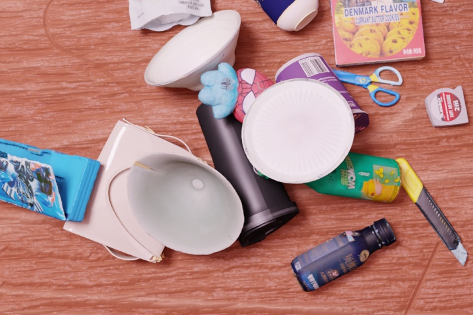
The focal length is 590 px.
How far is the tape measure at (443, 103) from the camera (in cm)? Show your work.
Edge pixels: (426, 110), (465, 102)
True size across the view ~ 6.2 cm
Size in the image = sqrt((465 - 426)**2 + (110 - 102)**2) = 40 px
Depth = focal length * true size / size in the image = 590 * 6.2 / 40 = 91.5 cm
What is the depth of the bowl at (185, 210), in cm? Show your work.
Edge pixels: (128, 201), (241, 202)
True size across the view ~ 16.0 cm
Size in the image = sqrt((241 - 128)**2 + (202 - 201)**2) = 113 px
Depth = focal length * true size / size in the image = 590 * 16.0 / 113 = 83.5 cm
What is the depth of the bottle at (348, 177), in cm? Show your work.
Edge pixels: (307, 183), (396, 196)
True size across the view ~ 13.3 cm
Size in the image = sqrt((396 - 307)**2 + (196 - 183)**2) = 90 px
Depth = focal length * true size / size in the image = 590 * 13.3 / 90 = 87.2 cm
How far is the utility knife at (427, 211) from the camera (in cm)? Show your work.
Edge pixels: (395, 160), (465, 262)
True size across the view ~ 19.1 cm
Size in the image = sqrt((465 - 395)**2 + (262 - 160)**2) = 124 px
Depth = focal length * true size / size in the image = 590 * 19.1 / 124 = 90.9 cm
